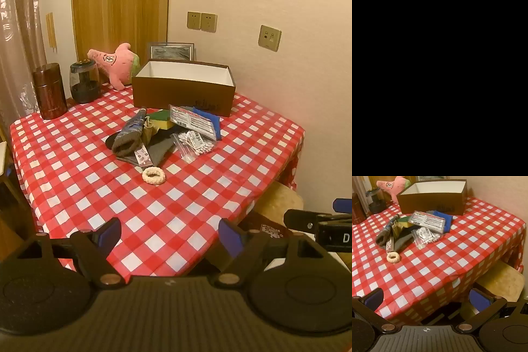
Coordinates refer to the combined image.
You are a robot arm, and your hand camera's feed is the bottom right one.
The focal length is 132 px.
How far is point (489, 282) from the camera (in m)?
0.55
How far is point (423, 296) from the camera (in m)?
0.35
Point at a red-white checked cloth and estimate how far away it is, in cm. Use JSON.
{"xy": [427, 266], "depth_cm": 41.8}
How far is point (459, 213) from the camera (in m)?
0.58
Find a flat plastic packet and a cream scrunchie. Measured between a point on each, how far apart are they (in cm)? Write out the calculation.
Flat plastic packet: pixel (428, 221), depth ≈ 51.2 cm
Cream scrunchie: pixel (393, 257), depth ≈ 47.1 cm
Difference in the image plane ≈ 19.2 cm
Depth difference = 51.2 − 47.1 = 4.1 cm
Total distance = √(difference in the image plane² + depth difference²) = √(19.2² + 4.1²) = 19.6 cm
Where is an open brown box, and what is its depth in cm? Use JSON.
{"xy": [432, 202], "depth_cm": 58.4}
